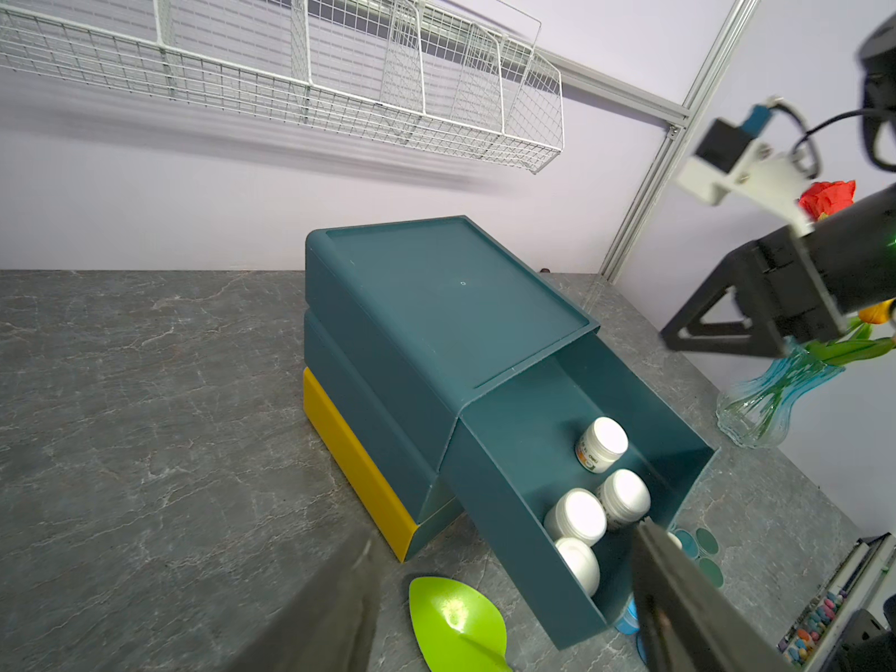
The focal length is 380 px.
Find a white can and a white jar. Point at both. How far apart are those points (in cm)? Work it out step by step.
White can: at (581, 551), depth: about 24.1 cm
White jar: at (603, 442), depth: about 30.3 cm
Difference across the image: about 5.8 cm
Depth difference = 30.3 - 24.1 = 6.2 cm
Distance = sqrt(difference across the image^2 + depth difference^2) = sqrt(5.8^2 + 6.2^2) = 8.5 cm
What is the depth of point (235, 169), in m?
0.512
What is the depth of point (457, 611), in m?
0.341
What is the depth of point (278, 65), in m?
0.466
